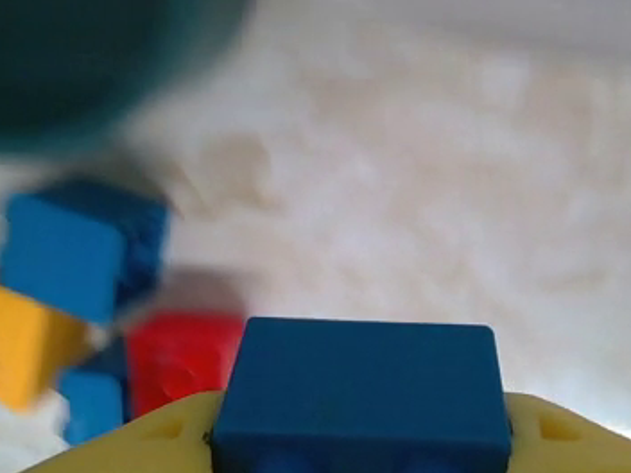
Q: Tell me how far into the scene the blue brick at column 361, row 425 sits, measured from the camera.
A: The camera is separated from the blue brick at column 361, row 425 by 0.073 meters.
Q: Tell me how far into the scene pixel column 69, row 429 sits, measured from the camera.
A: The camera is separated from pixel column 69, row 429 by 0.231 meters.
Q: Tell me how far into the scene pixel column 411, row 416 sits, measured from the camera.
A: The camera is separated from pixel column 411, row 416 by 0.074 meters.
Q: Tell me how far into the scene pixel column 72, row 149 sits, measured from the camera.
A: The camera is separated from pixel column 72, row 149 by 0.165 meters.
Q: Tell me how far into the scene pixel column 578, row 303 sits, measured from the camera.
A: The camera is separated from pixel column 578, row 303 by 0.206 meters.
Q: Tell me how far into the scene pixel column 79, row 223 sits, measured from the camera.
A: The camera is separated from pixel column 79, row 223 by 0.210 meters.
